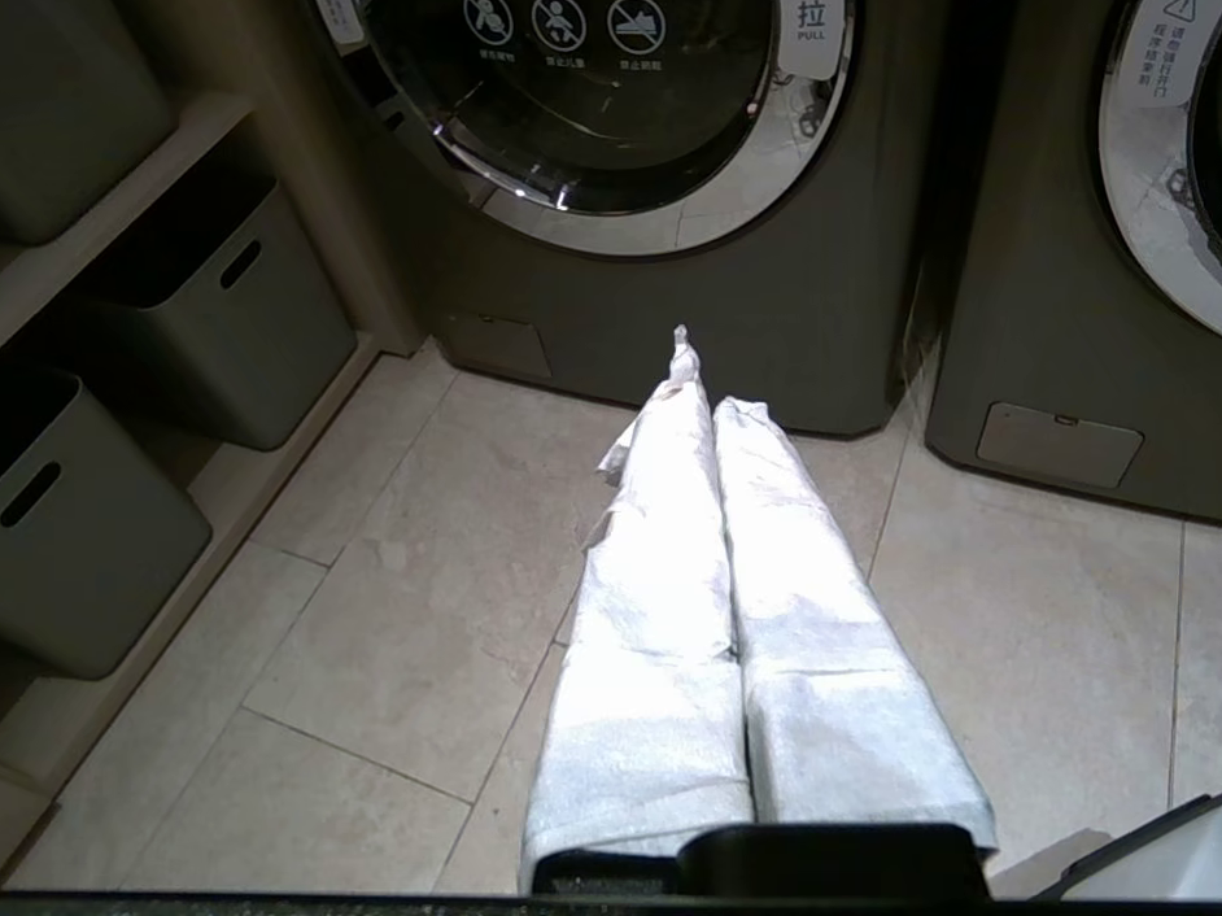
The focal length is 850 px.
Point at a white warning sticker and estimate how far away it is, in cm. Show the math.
Position in the image: (1153, 31)
Endpoints: (1130, 28), (1203, 56)
Size in pixels = sqrt((1203 - 1130)^2 + (56 - 28)^2) = 78 px
True size ≈ 5.7 cm
Depth = focal length * true size / size in pixels = 850 * 5.7 / 78 = 62.1 cm
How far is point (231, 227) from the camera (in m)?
1.155
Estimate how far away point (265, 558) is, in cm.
121.5
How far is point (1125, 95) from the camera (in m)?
0.661
